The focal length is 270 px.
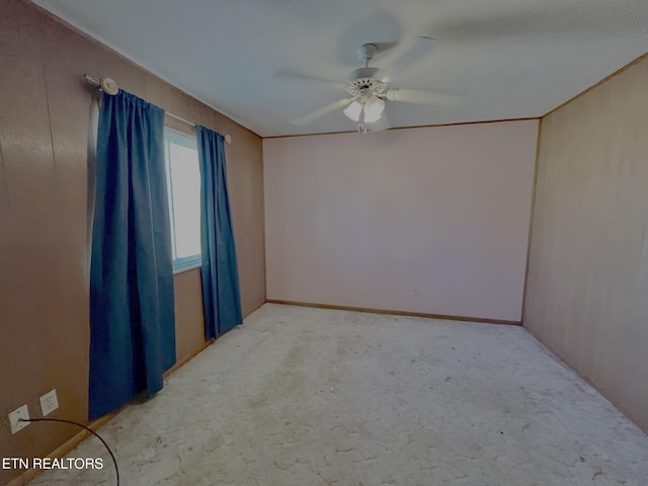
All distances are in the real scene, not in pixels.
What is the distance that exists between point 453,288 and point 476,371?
1161mm

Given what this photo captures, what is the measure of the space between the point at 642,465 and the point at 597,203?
1.65m

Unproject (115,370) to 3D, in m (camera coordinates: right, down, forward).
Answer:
(-1.30, 0.79, 1.70)

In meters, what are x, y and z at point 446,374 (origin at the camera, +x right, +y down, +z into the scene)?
(1.00, 1.07, 2.23)

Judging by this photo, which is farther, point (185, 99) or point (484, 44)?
point (185, 99)

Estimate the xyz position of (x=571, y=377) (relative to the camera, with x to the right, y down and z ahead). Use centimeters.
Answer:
(199, 108, 219)

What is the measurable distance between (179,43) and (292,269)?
2725mm

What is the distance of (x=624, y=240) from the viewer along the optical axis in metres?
1.83

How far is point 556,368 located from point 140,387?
328 centimetres

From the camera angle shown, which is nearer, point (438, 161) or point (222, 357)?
point (222, 357)

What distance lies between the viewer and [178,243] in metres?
2.40

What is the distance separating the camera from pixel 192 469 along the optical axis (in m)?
1.40

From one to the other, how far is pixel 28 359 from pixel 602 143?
382 centimetres

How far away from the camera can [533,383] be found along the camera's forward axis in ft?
6.94

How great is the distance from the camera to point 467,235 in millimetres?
3162

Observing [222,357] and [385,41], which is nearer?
[385,41]

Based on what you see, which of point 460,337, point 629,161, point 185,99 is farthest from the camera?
point 460,337

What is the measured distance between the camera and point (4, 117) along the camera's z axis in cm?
121

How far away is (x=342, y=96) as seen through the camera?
7.79 feet

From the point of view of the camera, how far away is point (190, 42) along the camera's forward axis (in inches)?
62.4

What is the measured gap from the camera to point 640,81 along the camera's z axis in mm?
1729

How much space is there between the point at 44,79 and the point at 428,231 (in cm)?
334

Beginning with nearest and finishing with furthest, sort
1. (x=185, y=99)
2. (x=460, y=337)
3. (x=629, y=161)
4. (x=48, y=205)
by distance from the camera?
(x=48, y=205)
(x=629, y=161)
(x=185, y=99)
(x=460, y=337)
